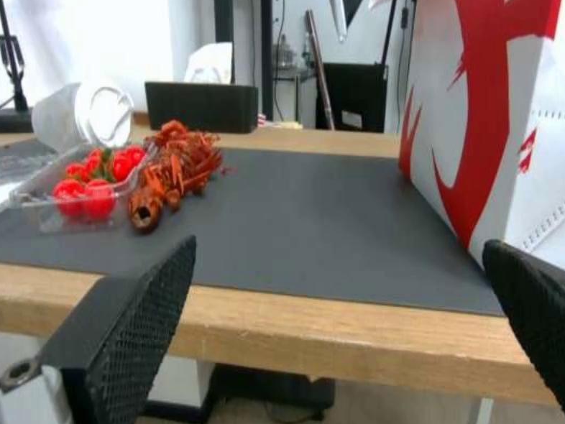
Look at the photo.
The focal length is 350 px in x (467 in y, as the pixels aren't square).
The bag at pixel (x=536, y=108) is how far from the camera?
The bag at pixel (x=536, y=108) sits about 21 cm away.
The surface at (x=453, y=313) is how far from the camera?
The surface at (x=453, y=313) sits about 22 cm away.
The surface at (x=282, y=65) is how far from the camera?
The surface at (x=282, y=65) sits about 190 cm away.
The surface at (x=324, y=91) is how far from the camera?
The surface at (x=324, y=91) sits about 265 cm away.
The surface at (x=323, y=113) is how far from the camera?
The surface at (x=323, y=113) sits about 278 cm away.
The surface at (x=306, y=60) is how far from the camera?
The surface at (x=306, y=60) sits about 262 cm away.
